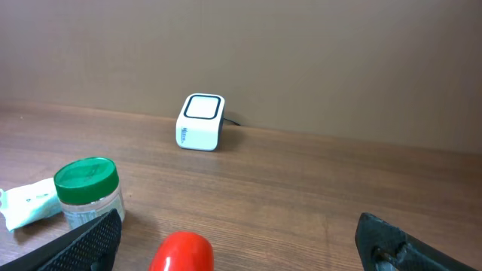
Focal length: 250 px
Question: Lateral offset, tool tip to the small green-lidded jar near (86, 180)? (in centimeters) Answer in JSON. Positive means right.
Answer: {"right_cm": -17.4}

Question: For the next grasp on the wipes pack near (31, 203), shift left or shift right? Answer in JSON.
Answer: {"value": "left"}

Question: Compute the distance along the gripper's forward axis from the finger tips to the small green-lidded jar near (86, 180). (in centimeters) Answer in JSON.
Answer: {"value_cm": 15.6}

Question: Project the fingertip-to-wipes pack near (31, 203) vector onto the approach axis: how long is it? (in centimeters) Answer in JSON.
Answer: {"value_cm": 17.4}

